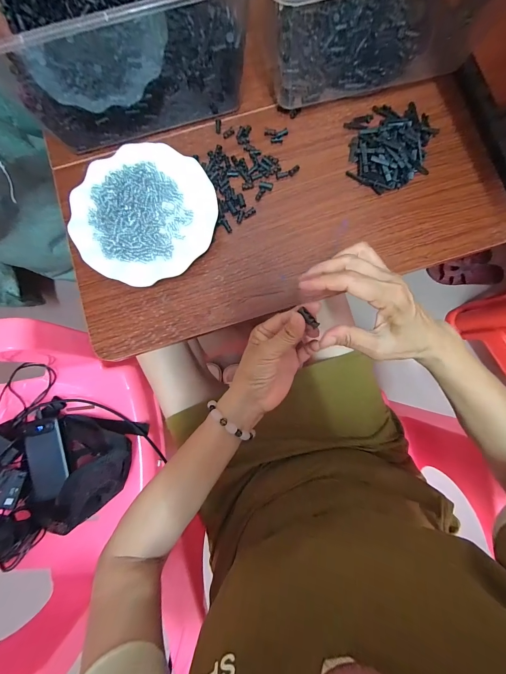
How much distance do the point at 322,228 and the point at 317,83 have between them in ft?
0.646

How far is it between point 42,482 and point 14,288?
465mm

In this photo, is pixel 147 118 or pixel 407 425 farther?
pixel 407 425

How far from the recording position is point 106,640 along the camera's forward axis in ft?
0.780

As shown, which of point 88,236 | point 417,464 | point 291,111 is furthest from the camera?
point 417,464

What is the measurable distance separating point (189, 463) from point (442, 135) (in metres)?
0.524

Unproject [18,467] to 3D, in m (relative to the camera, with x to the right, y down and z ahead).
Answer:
(-0.451, 0.251, 0.541)

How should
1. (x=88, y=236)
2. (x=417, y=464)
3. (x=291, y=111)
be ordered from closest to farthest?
(x=88, y=236)
(x=291, y=111)
(x=417, y=464)

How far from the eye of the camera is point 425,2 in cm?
39.8

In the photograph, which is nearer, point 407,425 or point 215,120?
point 215,120

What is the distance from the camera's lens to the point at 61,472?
528mm

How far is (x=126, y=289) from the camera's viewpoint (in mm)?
367

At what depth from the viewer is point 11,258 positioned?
2.100 feet

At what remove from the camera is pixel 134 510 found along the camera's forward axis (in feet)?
1.004

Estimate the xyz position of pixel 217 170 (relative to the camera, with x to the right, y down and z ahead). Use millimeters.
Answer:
(-48, -227, 384)

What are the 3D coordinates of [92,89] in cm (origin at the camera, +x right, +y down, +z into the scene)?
(-18.8, -29.1, 33.2)

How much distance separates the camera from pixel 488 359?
0.796 meters

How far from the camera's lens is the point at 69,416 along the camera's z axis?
559 millimetres

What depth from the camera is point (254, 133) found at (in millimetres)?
390

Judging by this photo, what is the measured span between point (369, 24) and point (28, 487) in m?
0.930

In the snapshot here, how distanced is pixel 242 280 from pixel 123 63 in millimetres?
296

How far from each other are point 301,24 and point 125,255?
0.399 meters

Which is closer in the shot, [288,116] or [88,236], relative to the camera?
[88,236]
